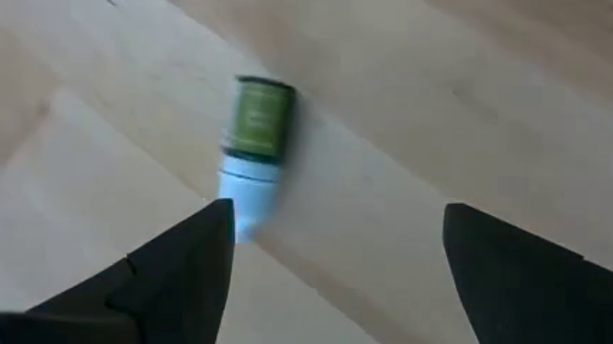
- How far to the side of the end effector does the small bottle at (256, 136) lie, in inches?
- left 0.9 inches
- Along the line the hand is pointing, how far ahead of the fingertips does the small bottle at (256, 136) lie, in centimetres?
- roughly 2.4 centimetres
